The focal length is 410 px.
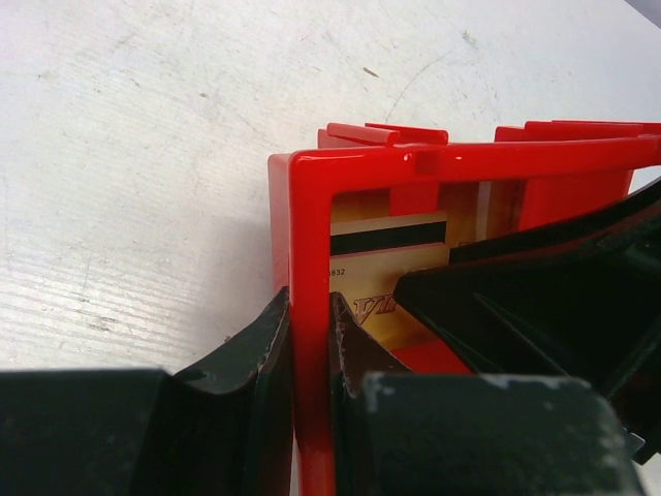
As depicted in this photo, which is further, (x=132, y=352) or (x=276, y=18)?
(x=276, y=18)

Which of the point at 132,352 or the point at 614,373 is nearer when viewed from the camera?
the point at 614,373

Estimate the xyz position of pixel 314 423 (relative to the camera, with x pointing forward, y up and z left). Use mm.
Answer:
(118, -50, 4)

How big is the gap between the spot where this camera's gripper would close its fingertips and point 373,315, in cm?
4.8

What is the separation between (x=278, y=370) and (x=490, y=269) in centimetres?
8.8

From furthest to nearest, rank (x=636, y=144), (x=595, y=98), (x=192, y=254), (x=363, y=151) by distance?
1. (x=595, y=98)
2. (x=192, y=254)
3. (x=636, y=144)
4. (x=363, y=151)

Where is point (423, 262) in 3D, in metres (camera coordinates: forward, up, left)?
(0.188, -0.005, -0.044)

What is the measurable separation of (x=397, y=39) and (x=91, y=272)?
0.269 metres

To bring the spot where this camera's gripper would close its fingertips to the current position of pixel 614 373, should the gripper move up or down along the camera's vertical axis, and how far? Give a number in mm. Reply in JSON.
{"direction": "down", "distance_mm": 18}

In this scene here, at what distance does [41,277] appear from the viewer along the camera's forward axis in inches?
6.47

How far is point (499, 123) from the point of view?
0.335 m

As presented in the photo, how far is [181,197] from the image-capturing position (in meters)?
0.200

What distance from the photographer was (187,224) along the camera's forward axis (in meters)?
0.197

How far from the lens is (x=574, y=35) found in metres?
0.448

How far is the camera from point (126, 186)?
0.190 metres

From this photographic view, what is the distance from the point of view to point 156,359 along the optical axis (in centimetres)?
17.3

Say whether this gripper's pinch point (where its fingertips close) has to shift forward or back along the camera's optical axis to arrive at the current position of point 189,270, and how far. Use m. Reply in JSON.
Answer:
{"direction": "forward", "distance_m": 0.041}

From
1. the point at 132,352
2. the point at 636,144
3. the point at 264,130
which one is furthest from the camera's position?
the point at 264,130

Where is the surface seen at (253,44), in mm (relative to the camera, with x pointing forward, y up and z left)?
(248, 128, 46)

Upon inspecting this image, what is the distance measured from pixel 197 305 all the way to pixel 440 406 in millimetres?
171

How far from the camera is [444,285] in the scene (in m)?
0.154

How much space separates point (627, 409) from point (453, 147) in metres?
0.104

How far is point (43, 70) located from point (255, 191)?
113mm

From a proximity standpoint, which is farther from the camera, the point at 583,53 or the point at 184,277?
the point at 583,53

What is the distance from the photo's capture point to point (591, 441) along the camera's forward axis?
0.030m

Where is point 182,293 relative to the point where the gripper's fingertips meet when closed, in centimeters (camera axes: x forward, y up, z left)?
(3.7, -0.2, 6.2)
